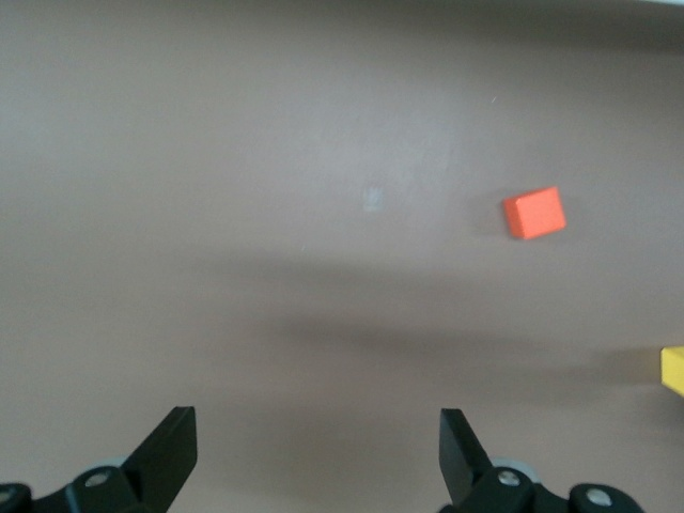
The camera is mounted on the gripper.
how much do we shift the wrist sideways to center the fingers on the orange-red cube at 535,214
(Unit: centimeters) right 23.5 cm
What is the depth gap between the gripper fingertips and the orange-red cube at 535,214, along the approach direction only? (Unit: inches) 13.1 in
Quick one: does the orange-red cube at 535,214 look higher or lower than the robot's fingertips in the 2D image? higher
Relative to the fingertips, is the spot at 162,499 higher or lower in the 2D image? lower
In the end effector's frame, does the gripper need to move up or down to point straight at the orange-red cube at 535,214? up
